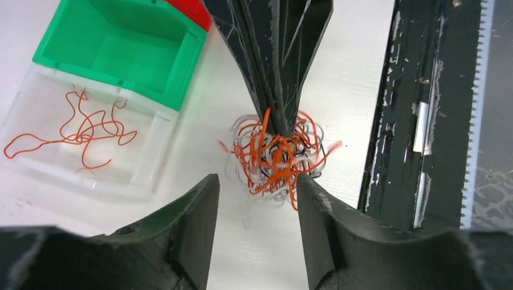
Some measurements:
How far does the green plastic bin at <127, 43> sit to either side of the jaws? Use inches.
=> left 8.0 in
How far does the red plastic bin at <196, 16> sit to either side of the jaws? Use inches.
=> left 3.3 in
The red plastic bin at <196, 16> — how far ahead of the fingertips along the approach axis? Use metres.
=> around 0.279 m
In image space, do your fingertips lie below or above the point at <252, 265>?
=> above
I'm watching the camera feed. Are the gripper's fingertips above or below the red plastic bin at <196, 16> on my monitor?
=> below
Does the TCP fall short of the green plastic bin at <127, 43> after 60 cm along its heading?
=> no
